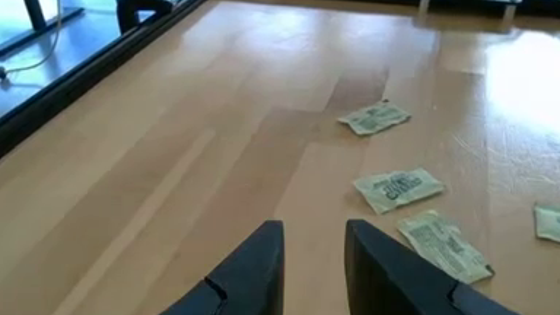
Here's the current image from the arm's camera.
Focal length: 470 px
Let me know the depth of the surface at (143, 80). roughly 0.48 m
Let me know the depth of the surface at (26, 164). roughly 0.36 m
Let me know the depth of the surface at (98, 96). roughly 0.45 m
